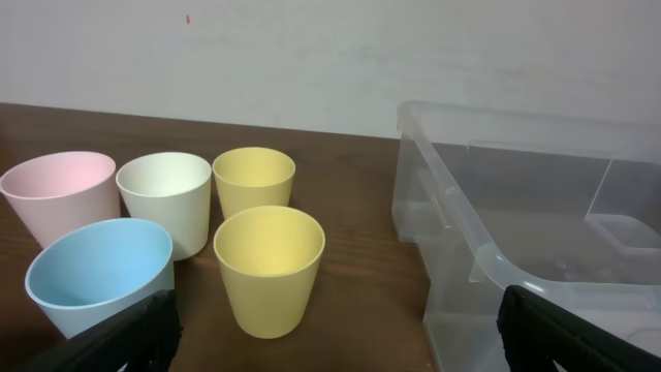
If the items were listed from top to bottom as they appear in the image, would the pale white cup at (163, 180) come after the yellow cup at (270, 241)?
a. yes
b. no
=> b
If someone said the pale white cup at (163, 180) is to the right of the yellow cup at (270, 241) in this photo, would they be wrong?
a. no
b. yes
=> b
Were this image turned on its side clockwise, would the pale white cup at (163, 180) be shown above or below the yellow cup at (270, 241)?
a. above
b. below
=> a
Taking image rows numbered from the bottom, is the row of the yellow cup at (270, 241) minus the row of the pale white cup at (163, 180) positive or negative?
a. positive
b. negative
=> b
